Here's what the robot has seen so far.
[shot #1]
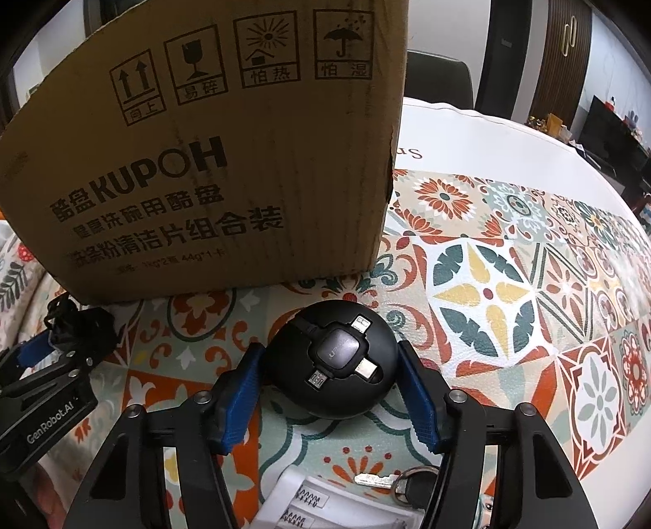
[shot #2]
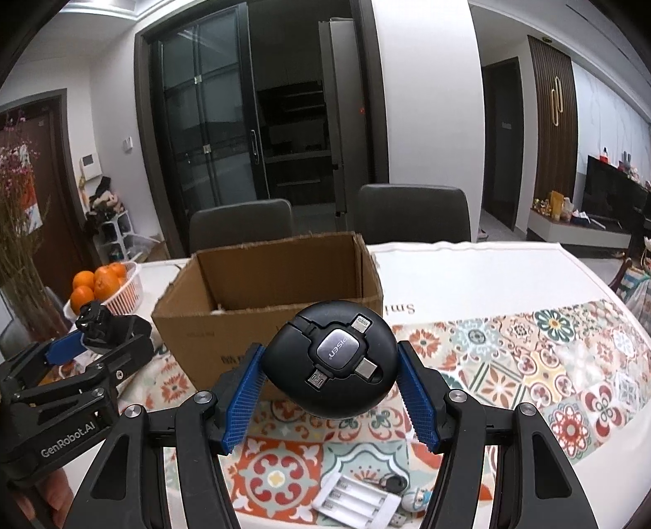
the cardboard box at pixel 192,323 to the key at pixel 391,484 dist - 24 cm
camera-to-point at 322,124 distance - 146 cm
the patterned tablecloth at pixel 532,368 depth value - 25 cm
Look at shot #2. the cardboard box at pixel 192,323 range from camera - 21 cm
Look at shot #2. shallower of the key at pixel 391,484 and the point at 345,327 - The point at 345,327
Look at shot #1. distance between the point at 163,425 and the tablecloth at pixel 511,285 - 20 cm
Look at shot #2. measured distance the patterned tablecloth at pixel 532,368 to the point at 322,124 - 162 cm
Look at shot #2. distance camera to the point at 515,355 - 28 cm
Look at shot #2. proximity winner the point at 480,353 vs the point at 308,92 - The point at 480,353
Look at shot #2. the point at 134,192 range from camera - 141 cm
